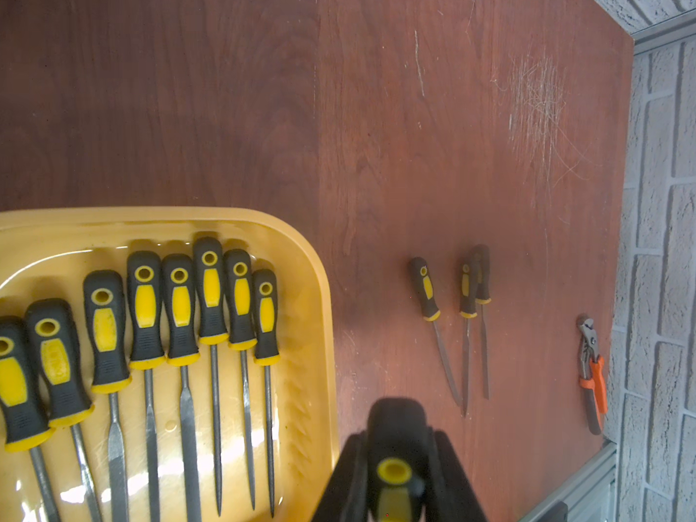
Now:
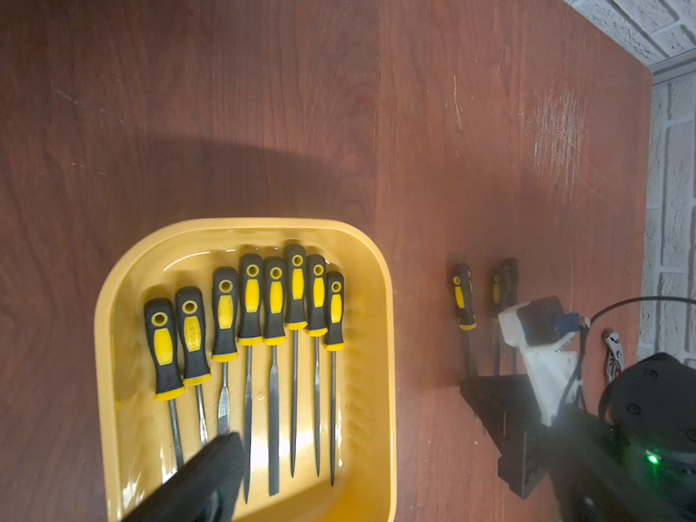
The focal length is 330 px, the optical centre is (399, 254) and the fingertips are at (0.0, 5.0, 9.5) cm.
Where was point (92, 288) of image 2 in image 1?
out of view
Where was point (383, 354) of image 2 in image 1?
[321, 368]
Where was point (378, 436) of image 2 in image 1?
[319, 459]
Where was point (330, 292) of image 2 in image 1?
[258, 296]
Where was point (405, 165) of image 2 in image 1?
[355, 137]
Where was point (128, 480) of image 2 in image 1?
out of view
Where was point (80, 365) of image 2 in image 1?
out of view
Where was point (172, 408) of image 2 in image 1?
[36, 457]
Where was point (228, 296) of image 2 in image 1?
[107, 310]
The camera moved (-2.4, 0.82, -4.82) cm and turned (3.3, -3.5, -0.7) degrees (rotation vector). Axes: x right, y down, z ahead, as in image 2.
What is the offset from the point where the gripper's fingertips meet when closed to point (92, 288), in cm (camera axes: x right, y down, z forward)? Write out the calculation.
Match in image 1: out of view, so can't triangulate
Depth ≈ 20.4 cm
Right of the camera ≈ -19.1 cm
Down from the camera ≈ 2.0 cm
From the fingertips = (right, down, depth) − fingertips = (-19.1, 2.0, 20.4) − (0.0, 5.0, 9.5) = (-19.1, -3.0, 10.9) cm
Would closing now pinch that exact spot? no
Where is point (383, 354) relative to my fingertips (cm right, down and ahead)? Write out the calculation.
Match in image 1: (321, 368)
Lens distortion: small
With the camera's turn undone = (321, 368) rotated by (-3.3, 3.5, 0.7) degrees = (339, 387)
Shift in x = 339 − 383 = -44 px
Pixels from centre = 339 − 399 = -60 px
Depth = (focal length × move right − pixels from centre × move ahead) ÷ shift = (330 × (-2.4) − (-60) × (-4.82)) ÷ (-44) = (-792 − 289.2) ÷ (-44) = -1081.2 ÷ (-44) = 24.6 cm
Right of the camera ≈ -1.2 cm
Down from the camera ≈ 7.0 cm
From the fingertips = (right, down, depth) − fingertips = (-1.2, 7.0, 24.6) − (0.0, 5.0, 9.5) = (-1.2, 2.0, 15.1) cm
Would closing now pinch that exact spot? no
